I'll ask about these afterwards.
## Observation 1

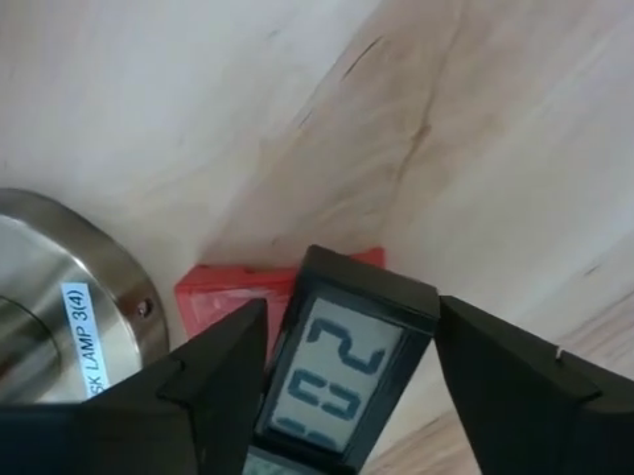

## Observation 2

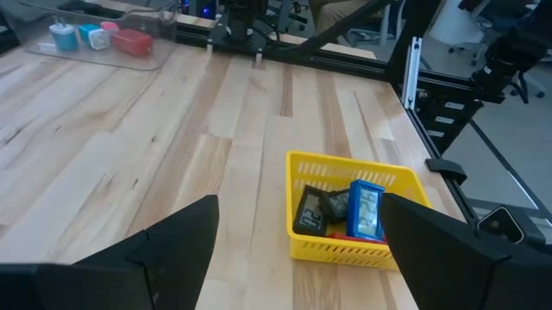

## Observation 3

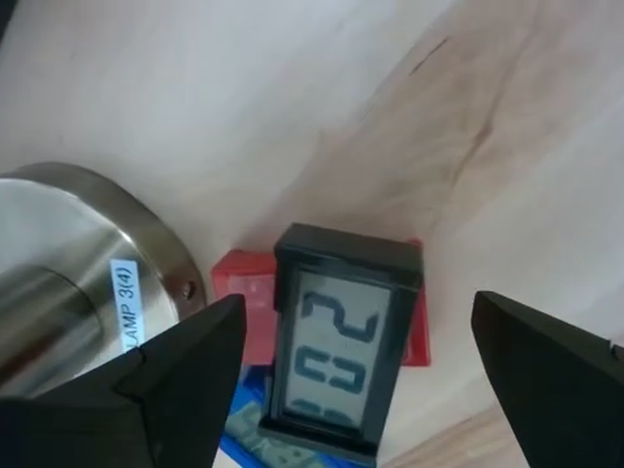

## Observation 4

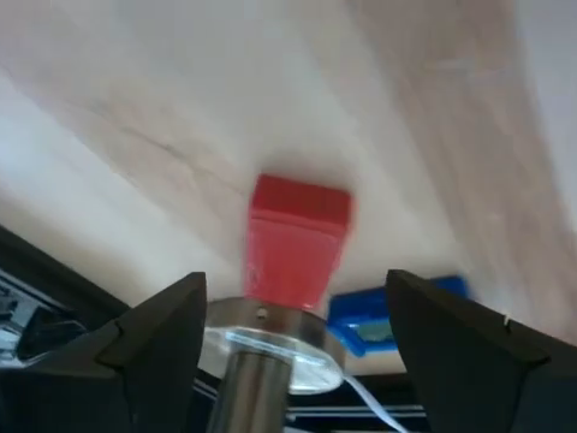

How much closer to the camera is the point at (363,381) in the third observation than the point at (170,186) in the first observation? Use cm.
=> 2.6 cm
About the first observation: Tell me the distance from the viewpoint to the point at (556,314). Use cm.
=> 12.9 cm
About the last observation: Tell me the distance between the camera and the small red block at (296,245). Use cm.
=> 14.4 cm
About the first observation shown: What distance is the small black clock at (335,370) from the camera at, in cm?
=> 10.0 cm
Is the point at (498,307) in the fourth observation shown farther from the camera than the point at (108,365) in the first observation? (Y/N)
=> Y
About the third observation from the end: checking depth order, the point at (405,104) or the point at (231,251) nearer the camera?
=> the point at (231,251)
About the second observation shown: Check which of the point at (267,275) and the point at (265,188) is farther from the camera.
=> the point at (265,188)
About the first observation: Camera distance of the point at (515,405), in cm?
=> 7.0 cm
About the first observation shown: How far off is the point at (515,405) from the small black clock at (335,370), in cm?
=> 4.2 cm
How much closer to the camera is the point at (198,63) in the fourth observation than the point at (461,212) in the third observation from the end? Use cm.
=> 26.3 cm
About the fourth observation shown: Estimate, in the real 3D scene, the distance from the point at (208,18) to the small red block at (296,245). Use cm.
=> 8.0 cm
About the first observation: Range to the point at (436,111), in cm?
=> 11.3 cm
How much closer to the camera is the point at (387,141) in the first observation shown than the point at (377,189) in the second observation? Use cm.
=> 18.4 cm
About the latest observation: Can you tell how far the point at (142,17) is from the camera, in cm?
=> 10.4 cm
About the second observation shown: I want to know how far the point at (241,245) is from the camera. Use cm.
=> 28.6 cm
